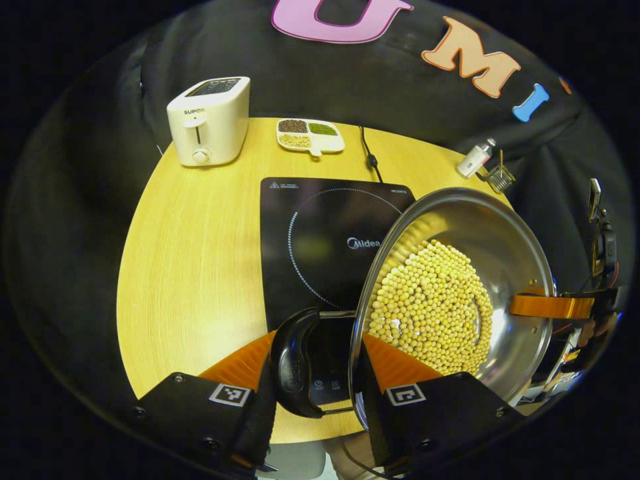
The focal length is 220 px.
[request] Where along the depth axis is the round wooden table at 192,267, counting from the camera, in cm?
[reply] About 18.4 centimeters
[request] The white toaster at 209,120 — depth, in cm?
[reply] About 17.7 centimeters
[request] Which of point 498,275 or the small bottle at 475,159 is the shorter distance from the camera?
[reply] Point 498,275
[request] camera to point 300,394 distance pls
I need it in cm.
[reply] About 8.3 centimeters
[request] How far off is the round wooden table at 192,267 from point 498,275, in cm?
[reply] About 35.3 centimeters
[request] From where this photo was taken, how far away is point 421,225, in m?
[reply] About 0.165 meters
